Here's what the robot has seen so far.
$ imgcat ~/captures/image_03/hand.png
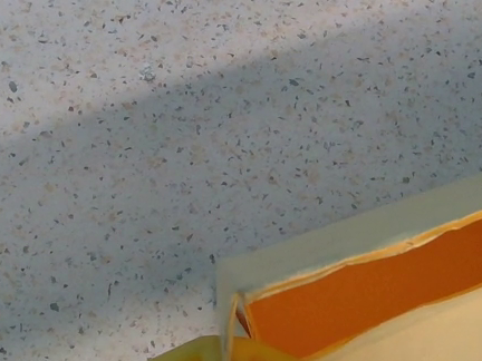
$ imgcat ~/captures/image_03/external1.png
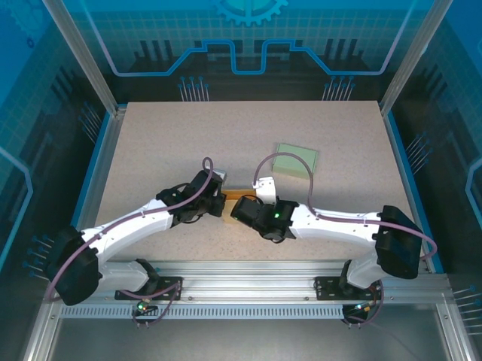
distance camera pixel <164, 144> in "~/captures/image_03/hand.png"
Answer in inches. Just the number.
8
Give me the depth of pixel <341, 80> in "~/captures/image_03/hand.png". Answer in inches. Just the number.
9
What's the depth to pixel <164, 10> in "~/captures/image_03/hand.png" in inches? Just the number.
9
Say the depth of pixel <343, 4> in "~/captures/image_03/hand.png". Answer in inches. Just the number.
9
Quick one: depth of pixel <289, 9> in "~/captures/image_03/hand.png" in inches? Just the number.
9
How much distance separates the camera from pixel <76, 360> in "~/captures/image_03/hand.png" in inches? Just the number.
7
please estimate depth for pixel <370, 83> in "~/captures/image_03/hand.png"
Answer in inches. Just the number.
9
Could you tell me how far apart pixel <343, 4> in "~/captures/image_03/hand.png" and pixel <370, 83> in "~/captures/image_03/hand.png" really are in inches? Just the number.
2
